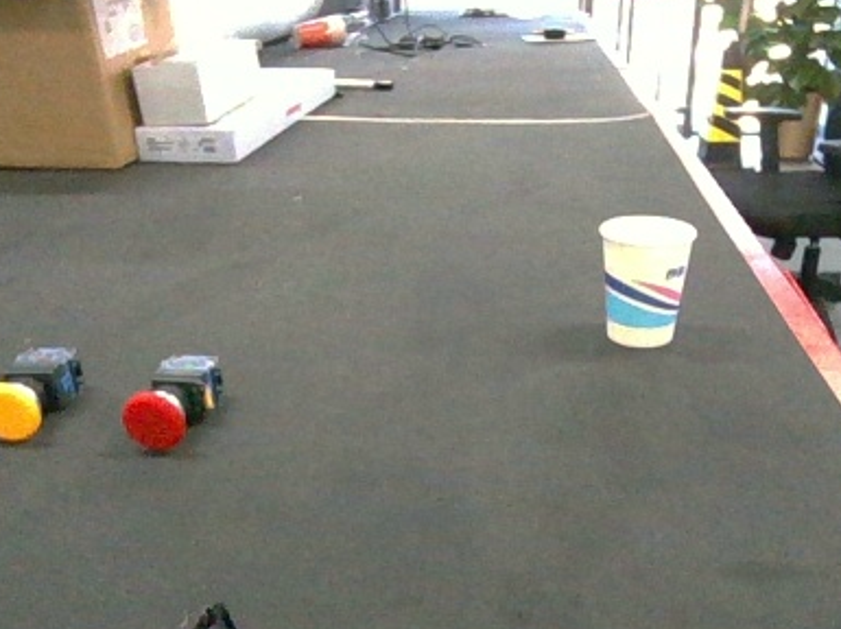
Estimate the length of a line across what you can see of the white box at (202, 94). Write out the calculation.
Actual span ≈ 9.0 cm
Opposite edges: (190, 51), (210, 120)
Apparent span = √((210 − 190)² + (120 − 51)²) = 72 px
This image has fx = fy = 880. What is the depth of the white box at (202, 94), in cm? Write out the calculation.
Distance = focal length × actual span ÷ apparent span = 880 × 9.0 ÷ 72 = 110.0 cm
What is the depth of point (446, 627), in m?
0.423
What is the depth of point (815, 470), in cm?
54.7
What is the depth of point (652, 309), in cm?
68.4
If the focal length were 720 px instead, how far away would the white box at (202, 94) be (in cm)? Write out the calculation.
Distance = focal length × actual span ÷ apparent span = 720 × 9.0 ÷ 72 = 90.0 cm
